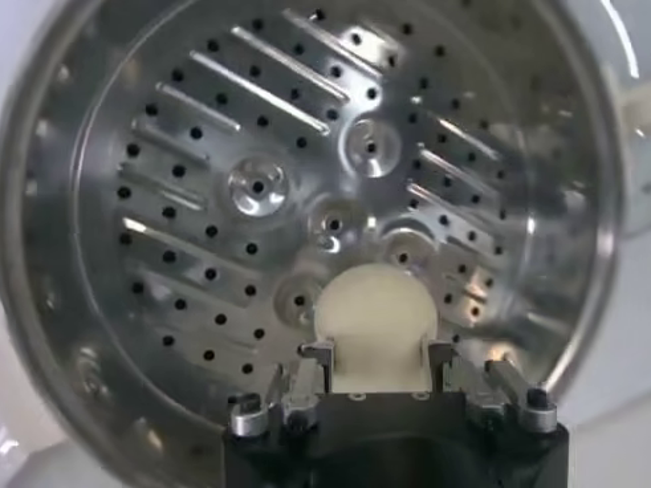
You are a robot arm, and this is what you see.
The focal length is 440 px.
Point (647,362) has a depth from the camera of 537 mm.
Seen from the camera, point (622,409) lies at a depth of 545 mm.
The estimated depth of point (626,421) from the camera is 530 mm.
How much farther point (630,425) is than point (7,442) from the camera: 180 mm.
The distance from point (622,409) to point (7,442) is 670 mm.
Point (633,244) lies at a distance from point (626,421) of about 233 mm.
Seen from the camera, point (645,320) lies at a depth of 524 mm.
